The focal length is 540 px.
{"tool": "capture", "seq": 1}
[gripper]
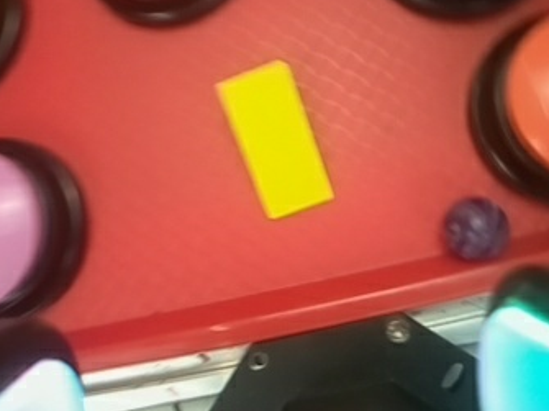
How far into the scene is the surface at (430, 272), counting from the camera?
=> 0.225 m
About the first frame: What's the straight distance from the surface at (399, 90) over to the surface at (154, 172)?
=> 0.119 m
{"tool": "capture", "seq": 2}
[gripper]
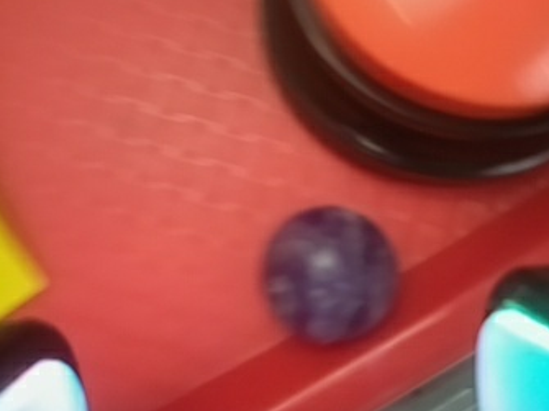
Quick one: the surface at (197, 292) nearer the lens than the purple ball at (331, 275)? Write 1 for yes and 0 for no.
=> 0
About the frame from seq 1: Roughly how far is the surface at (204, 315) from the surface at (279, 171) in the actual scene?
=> 0.071 m
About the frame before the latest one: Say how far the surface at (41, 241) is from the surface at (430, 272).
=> 0.164 m
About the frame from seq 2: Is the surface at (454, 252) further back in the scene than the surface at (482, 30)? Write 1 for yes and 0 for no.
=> 1
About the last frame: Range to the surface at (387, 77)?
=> 0.100 m
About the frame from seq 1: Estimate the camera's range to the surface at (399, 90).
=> 0.244 m
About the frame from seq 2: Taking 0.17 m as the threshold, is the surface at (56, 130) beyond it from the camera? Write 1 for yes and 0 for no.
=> 0
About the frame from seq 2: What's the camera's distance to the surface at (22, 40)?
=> 0.129 m
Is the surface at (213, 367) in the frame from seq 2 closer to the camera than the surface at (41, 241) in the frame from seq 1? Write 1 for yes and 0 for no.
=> 1
